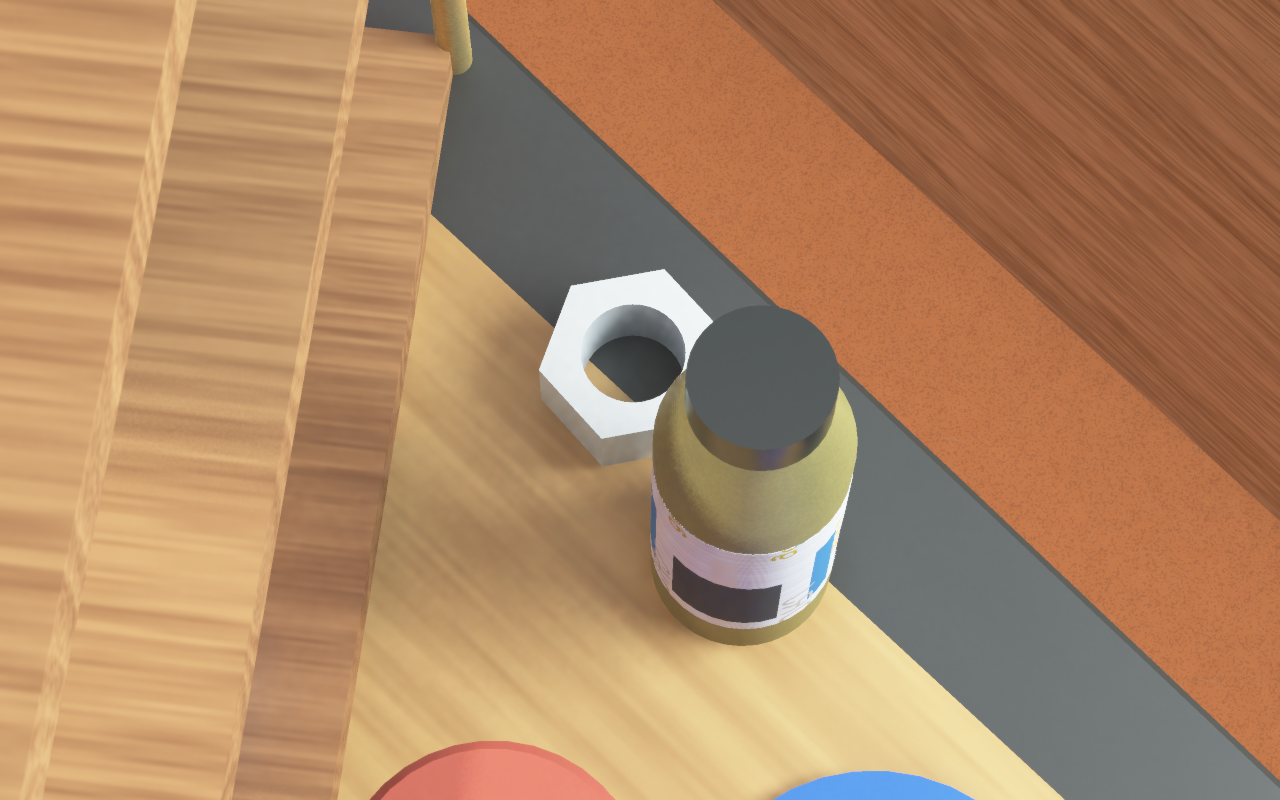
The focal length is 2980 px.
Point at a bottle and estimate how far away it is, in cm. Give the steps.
Location: (750, 477)
Endpoints: (652, 470), (851, 480)
Apparent size = sqrt((851 - 652)^2 + (480 - 470)^2) = 199 px
Actual size ≈ 4.1 cm
Depth = focal length * actual size / apparent size = 2980 * 4.1 / 199 = 61.4 cm
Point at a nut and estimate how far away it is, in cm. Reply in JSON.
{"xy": [598, 325], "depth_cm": 69.8}
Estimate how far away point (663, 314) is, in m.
0.69
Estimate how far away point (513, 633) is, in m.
0.69
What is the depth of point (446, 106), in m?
0.73
